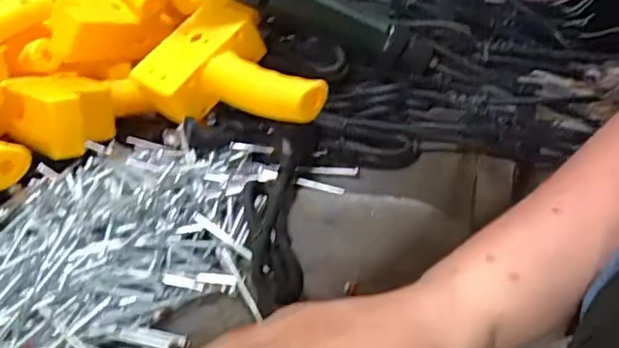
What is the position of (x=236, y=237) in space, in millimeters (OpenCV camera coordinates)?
(-46, 40, 371)

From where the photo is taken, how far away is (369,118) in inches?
18.15

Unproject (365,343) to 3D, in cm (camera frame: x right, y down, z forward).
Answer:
(2.1, 6.2, 21.5)

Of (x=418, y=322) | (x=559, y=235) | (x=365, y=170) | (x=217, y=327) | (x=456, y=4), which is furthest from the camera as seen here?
(x=456, y=4)

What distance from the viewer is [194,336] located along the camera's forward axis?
32.1cm

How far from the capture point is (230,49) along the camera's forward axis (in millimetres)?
474

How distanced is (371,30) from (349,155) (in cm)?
12.0

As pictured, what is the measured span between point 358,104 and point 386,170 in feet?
0.196

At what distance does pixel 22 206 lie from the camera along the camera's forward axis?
0.388m

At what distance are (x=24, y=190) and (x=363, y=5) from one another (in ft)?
1.044

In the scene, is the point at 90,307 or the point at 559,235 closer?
the point at 559,235

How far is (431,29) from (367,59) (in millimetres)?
75

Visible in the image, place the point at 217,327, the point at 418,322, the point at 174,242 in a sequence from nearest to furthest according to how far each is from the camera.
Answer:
the point at 418,322 < the point at 217,327 < the point at 174,242

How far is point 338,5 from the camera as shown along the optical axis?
1.621 ft

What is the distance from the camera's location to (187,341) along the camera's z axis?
0.313m

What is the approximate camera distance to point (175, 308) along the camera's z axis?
1.085 ft

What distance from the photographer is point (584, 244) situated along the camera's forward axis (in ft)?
0.862

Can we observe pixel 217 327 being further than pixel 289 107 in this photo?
No

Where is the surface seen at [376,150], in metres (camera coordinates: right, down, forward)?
(0.051, -0.018, 0.444)

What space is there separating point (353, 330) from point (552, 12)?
575mm

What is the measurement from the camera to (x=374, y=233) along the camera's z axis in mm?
381

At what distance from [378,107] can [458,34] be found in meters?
0.134

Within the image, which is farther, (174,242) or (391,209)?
(391,209)
